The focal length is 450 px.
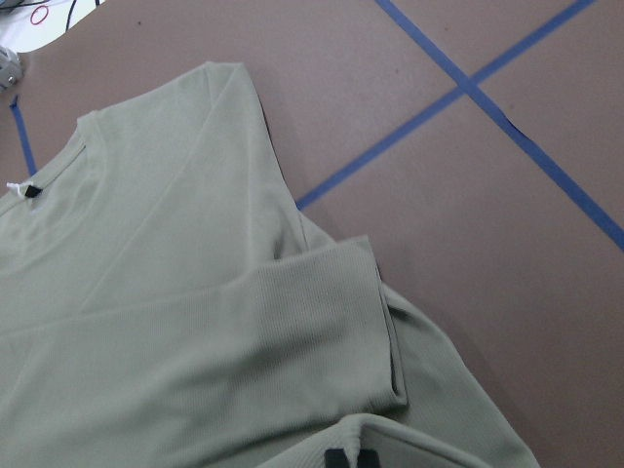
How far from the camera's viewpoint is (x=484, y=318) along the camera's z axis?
11.90 inches

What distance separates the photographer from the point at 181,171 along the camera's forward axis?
42.5 centimetres

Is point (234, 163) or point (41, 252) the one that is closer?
point (234, 163)

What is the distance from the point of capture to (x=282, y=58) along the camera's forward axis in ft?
1.418

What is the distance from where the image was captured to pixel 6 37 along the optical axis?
0.797 meters

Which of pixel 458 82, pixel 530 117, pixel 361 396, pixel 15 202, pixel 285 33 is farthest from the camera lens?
pixel 15 202

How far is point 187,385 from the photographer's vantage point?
35.7cm

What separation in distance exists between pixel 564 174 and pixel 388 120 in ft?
0.451

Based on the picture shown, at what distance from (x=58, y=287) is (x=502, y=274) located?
39.4 centimetres

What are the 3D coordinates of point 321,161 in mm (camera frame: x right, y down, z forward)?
(7, -60, 381)

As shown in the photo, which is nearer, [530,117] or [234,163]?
[530,117]

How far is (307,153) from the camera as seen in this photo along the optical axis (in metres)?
0.388

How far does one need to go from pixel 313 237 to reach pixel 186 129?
18.4 centimetres

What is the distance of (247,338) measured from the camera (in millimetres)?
350

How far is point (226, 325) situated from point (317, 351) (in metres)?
0.079

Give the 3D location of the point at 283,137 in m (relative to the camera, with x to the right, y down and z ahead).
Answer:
(-0.027, -0.084, 0.402)

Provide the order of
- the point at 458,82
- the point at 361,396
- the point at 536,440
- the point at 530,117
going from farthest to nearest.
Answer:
the point at 458,82 → the point at 530,117 → the point at 361,396 → the point at 536,440

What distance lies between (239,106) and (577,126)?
284 millimetres

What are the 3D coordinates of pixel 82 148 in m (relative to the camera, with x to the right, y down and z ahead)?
(-0.248, -0.090, 0.484)

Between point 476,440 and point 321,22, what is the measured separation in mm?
374

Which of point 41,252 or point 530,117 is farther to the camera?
point 41,252

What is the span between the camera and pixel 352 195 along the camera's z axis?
362mm

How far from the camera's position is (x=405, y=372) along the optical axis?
305 millimetres
